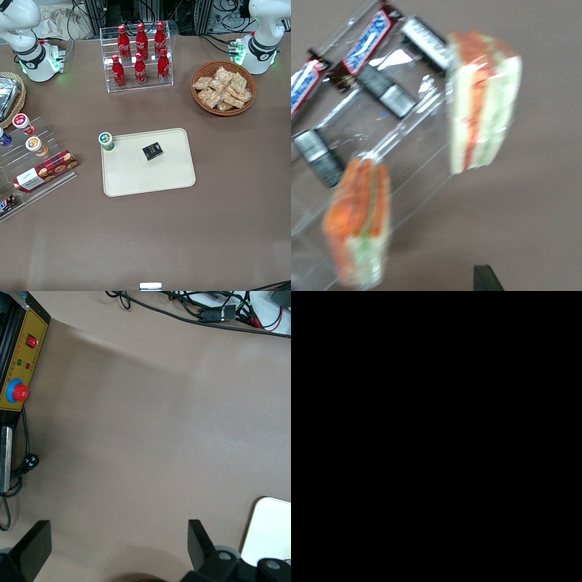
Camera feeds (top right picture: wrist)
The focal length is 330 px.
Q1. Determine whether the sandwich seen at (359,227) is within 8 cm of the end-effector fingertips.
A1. no

